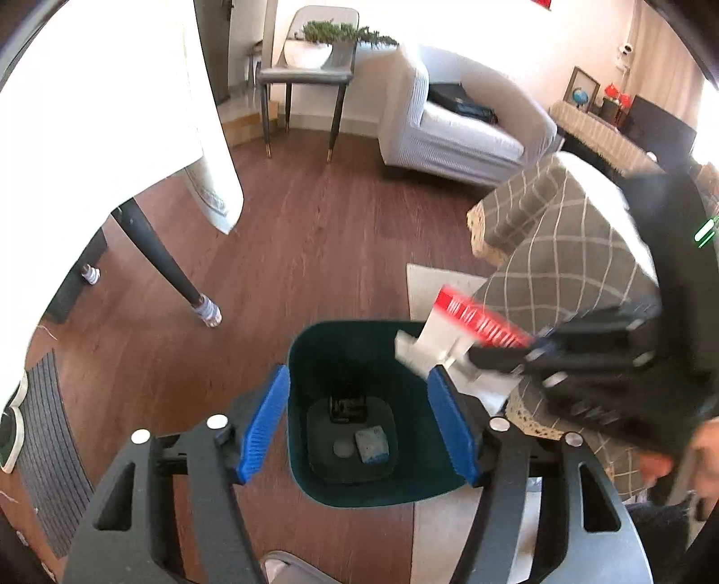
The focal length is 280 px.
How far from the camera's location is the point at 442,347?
0.173 metres

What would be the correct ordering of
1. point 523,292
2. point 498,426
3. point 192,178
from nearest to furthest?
point 498,426, point 523,292, point 192,178

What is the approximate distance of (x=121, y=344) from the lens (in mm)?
520

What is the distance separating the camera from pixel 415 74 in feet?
2.265

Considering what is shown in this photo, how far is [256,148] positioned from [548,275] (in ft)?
4.643

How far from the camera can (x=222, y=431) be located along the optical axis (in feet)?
0.223

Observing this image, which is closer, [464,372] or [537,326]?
[464,372]

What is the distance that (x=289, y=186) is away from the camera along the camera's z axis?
1006 millimetres

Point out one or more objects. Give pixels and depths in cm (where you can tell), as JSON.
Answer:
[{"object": "package", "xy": [454, 333], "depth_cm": 16.7}, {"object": "black pack", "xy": [347, 407], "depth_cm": 52.2}, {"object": "checked grey sofa cover", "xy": [562, 252], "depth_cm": 21.3}, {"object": "dark green trash bin", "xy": [306, 360], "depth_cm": 36.9}, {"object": "plant", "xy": [323, 32]}, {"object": "white armchair", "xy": [454, 126], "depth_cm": 85.2}]

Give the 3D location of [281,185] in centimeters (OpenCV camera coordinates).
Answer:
(-29.9, -44.2, 100.2)

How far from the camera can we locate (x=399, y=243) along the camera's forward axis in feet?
2.886

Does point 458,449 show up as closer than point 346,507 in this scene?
Yes

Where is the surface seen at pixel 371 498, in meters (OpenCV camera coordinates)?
(0.017, 0.236, 0.262)

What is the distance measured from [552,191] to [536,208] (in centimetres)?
4.0

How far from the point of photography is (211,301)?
0.586 m

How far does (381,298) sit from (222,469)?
2.264 feet

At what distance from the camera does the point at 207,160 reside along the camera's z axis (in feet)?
0.976

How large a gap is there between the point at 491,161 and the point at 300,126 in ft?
3.690
